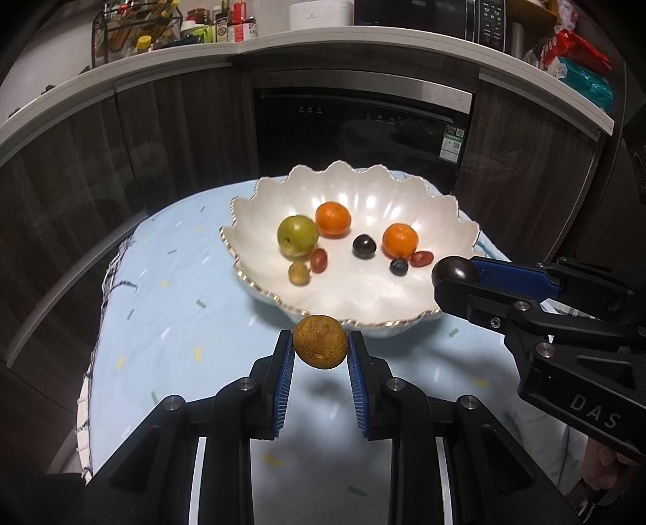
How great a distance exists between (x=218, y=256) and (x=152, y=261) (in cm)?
10.4

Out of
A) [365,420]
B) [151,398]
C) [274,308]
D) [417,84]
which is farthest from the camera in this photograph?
[417,84]

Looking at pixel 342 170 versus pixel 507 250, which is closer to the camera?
pixel 342 170

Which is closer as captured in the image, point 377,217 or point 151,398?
point 151,398

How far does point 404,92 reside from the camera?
40.5 centimetres

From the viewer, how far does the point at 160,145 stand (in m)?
0.455

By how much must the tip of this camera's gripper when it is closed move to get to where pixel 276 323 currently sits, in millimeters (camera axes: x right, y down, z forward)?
(-41, 13, 104)

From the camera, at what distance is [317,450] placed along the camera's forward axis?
151 millimetres

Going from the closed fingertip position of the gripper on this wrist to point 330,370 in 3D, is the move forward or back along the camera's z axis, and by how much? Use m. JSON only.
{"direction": "forward", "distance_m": 0.070}

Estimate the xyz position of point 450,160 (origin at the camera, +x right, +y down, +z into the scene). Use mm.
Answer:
(296, -255, 458)

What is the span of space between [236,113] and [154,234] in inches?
19.90

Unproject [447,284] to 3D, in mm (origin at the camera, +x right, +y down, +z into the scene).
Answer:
(61, 5, 105)

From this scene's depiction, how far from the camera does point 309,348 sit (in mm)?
107

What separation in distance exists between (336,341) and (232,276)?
20.3cm

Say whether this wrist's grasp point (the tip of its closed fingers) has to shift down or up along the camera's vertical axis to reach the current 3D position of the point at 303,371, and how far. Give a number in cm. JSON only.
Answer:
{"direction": "down", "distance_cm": 4.8}

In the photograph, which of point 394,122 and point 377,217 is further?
point 394,122

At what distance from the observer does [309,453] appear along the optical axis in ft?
0.489

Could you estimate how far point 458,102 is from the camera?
357mm

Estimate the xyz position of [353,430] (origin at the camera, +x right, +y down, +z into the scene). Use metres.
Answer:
(0.027, 0.120, 0.163)

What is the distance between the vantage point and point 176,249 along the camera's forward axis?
1.009 feet

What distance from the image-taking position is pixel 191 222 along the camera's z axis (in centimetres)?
35.4

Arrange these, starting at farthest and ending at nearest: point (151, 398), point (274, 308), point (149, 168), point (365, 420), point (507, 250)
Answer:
1. point (507, 250)
2. point (149, 168)
3. point (274, 308)
4. point (151, 398)
5. point (365, 420)

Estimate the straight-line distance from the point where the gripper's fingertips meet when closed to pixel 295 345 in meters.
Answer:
0.020

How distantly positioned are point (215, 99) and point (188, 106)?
0.094 meters

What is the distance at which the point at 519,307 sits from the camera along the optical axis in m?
0.068

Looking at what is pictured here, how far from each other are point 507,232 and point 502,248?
49 millimetres

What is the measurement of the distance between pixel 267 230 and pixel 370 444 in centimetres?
25.8
